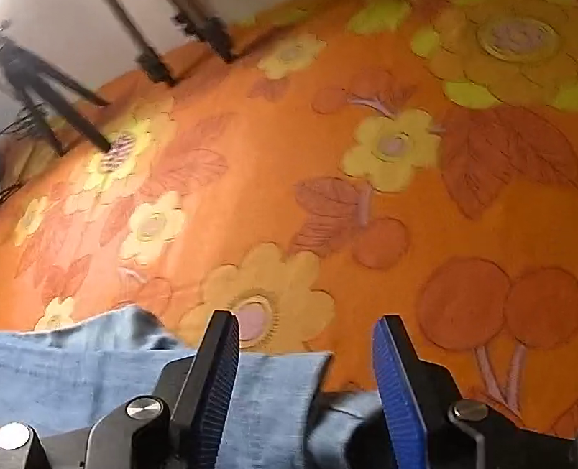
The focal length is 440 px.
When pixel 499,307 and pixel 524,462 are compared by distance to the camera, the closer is pixel 524,462.
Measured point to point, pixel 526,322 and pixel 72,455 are 19.5 cm apart.
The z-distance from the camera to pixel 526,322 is 18.9 cm.
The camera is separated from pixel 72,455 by 7.1 cm.
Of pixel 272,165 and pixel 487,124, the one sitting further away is pixel 272,165.
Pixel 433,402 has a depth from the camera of 8.3 cm.
